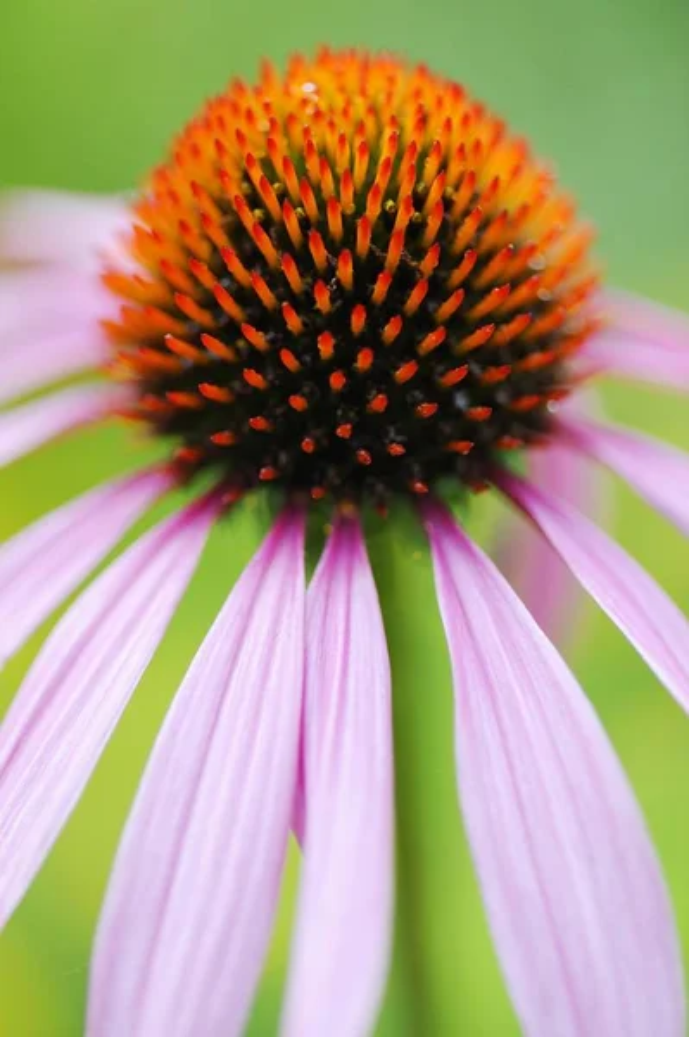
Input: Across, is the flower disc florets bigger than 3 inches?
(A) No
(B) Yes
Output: A
